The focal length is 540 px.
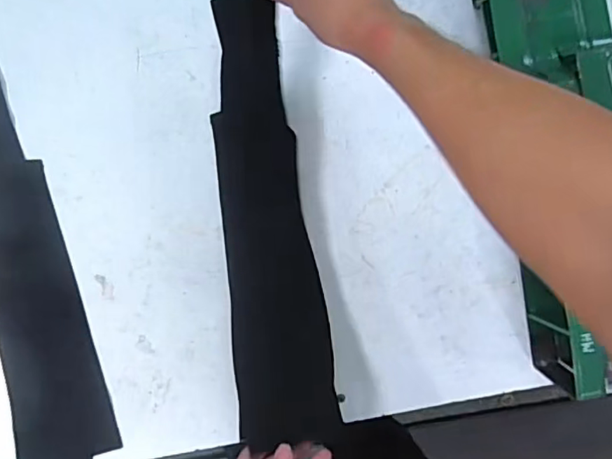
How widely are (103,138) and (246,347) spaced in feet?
0.928

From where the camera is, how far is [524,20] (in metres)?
0.604

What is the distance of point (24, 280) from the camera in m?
0.590

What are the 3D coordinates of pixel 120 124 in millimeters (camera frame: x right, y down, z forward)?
(-210, -120, 599)

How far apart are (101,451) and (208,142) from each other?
375 millimetres

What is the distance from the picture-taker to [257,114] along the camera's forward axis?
0.564 m

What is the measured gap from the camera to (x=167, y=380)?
2.031ft

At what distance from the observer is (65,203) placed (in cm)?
58.9

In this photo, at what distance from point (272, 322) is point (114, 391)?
0.201 meters

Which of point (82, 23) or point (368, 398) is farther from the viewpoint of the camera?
point (368, 398)

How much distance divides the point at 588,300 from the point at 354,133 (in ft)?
1.234

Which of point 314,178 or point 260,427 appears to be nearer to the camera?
point 260,427

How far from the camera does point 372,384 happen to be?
2.107 feet

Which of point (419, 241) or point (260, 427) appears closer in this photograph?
point (260, 427)

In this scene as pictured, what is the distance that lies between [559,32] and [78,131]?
1.776 feet

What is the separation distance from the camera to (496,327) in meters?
0.654

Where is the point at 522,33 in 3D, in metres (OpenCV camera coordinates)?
(0.234, -0.213, 0.603)

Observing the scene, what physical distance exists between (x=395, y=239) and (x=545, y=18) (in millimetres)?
289

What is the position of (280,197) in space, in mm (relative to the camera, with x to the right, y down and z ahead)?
(-28, -35, 589)

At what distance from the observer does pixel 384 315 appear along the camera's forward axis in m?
0.645

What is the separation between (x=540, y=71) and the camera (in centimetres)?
59.8
